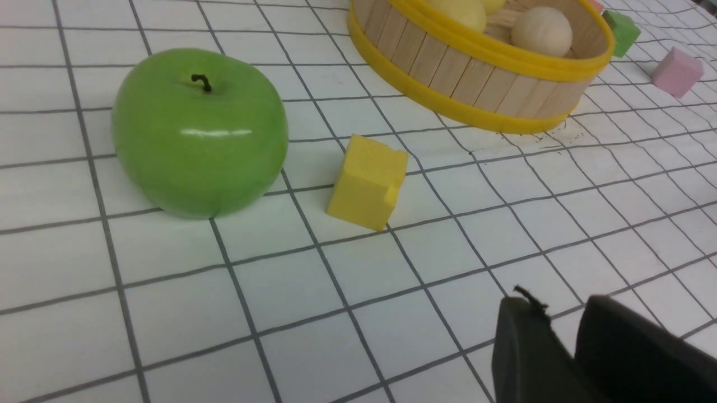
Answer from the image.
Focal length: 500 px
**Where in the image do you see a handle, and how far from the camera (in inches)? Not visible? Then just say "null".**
null

